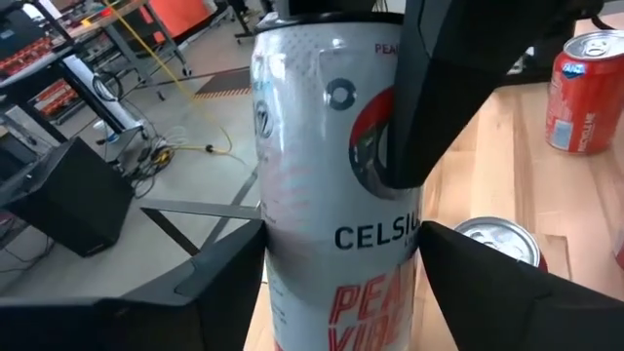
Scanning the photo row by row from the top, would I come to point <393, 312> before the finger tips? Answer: no
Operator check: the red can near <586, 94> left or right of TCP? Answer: right
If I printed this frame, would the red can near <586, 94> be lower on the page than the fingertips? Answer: no
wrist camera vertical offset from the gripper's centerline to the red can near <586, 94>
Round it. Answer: up by 3 cm
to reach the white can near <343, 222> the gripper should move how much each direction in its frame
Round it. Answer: left by 0 cm, up by 1 cm, back by 2 cm
